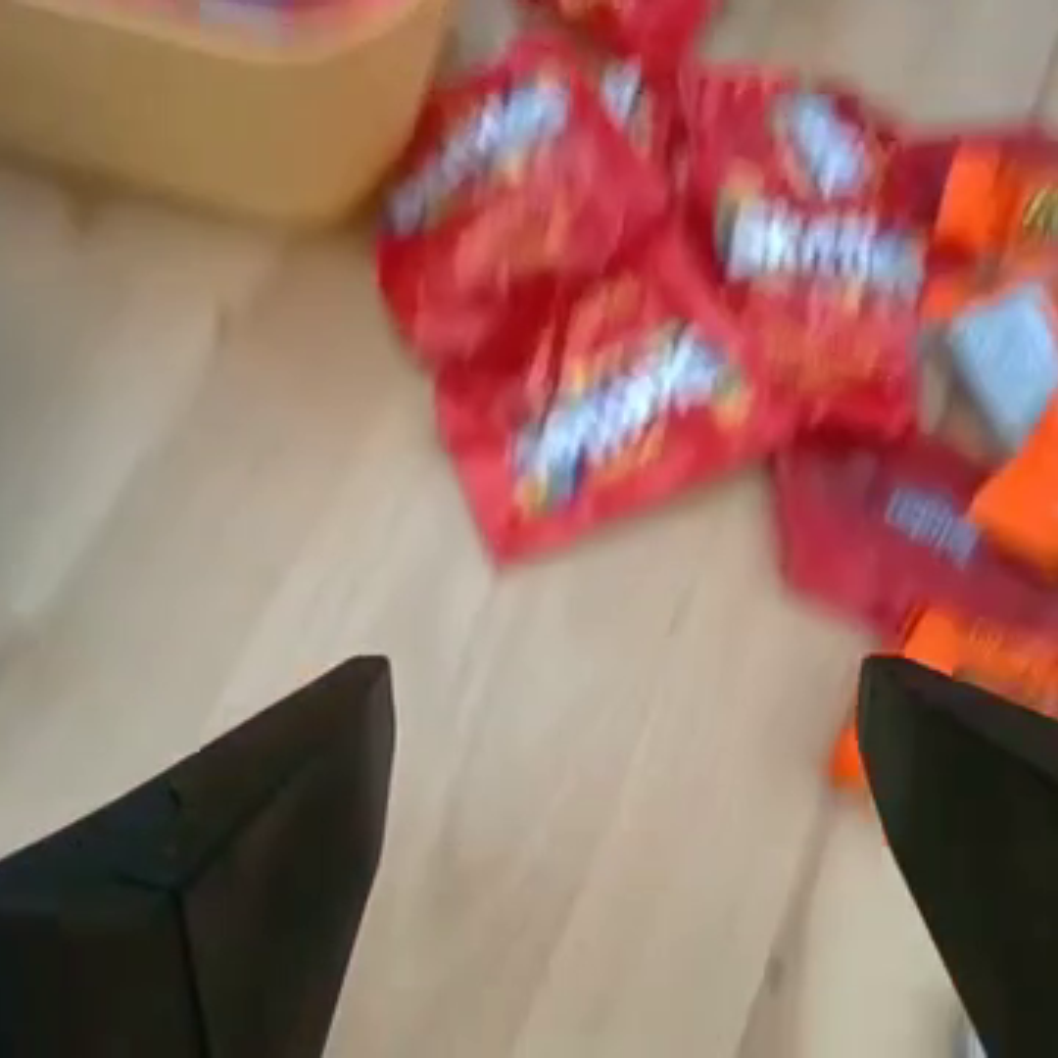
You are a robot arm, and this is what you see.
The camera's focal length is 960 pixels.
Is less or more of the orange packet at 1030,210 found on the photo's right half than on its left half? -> more
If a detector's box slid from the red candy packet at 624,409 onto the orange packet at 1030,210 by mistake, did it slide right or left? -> right
